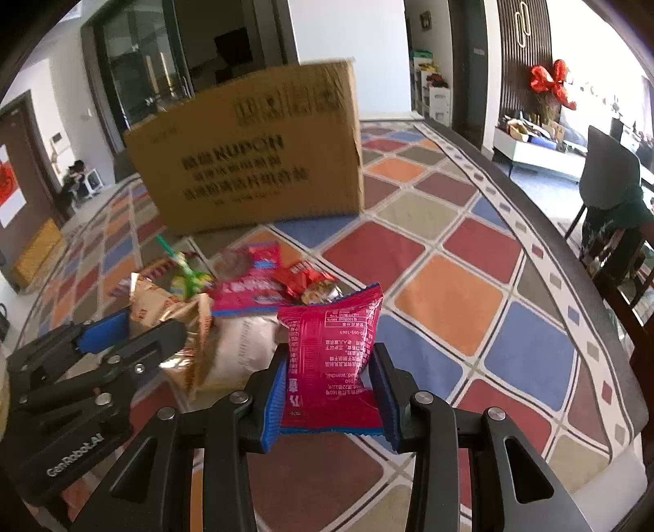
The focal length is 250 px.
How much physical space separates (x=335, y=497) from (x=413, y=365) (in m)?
0.086

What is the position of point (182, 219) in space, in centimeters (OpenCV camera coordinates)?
(-16.7, -7.0, 24.2)

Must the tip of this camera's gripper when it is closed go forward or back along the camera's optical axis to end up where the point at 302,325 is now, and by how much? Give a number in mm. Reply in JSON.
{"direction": "back", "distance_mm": 20}

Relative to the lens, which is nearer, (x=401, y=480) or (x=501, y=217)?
(x=401, y=480)

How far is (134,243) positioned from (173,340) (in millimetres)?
286

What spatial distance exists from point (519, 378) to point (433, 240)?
0.442ft

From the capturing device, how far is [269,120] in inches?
6.48

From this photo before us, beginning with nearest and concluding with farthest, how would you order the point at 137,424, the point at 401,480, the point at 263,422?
1. the point at 263,422
2. the point at 401,480
3. the point at 137,424

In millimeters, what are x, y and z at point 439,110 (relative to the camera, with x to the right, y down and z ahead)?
(1452, -2297, 2577)

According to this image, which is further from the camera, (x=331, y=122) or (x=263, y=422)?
(x=331, y=122)

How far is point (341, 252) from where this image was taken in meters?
0.209

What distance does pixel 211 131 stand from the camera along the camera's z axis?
0.167 meters

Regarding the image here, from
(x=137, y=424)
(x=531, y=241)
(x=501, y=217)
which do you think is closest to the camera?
(x=137, y=424)

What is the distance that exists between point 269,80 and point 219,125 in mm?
57

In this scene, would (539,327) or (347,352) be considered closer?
(347,352)

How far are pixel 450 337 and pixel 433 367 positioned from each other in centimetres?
2.4

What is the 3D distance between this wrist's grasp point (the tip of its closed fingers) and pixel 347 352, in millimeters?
30

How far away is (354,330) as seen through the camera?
0.345 feet

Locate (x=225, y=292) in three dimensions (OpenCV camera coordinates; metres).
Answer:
(-0.071, 0.007, 0.159)

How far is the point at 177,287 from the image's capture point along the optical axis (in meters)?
0.187

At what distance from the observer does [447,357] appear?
13.7cm

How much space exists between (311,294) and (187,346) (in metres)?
0.085

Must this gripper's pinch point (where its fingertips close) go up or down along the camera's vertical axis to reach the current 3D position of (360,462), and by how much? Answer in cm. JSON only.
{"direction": "down", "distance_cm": 5.3}

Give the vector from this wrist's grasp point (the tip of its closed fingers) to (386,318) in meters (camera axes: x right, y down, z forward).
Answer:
(0.035, -0.013, 0.033)

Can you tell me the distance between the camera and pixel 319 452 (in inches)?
4.27

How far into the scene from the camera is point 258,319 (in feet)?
0.487

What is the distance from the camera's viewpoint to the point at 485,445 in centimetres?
5.3
